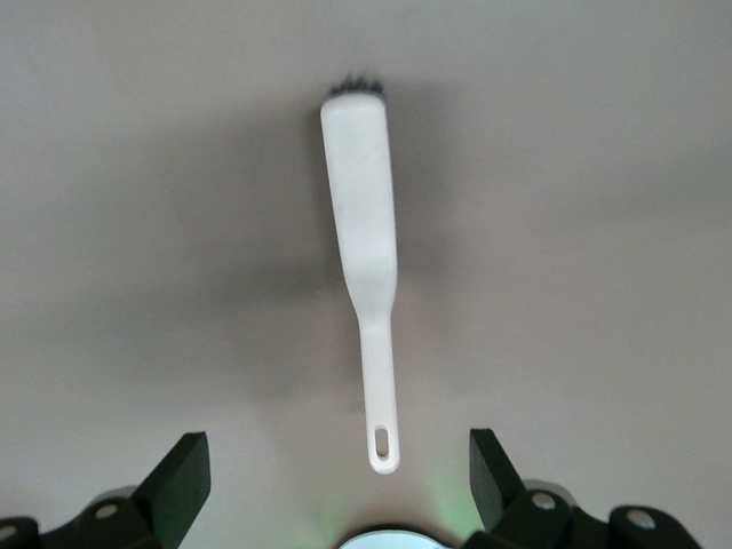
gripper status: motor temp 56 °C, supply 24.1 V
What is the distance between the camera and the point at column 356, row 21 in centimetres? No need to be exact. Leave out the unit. 28
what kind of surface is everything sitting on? a plain, light grey surface
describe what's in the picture A white brush with dark bristles and a hole in its handle lies on a plain surface, with two black gripper fingers at the bottom of the view.
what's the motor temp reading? The motor temp is 56 °C.
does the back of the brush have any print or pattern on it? No, it's plain white with no visible print or pattern.
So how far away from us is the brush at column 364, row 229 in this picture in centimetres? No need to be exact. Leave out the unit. 30
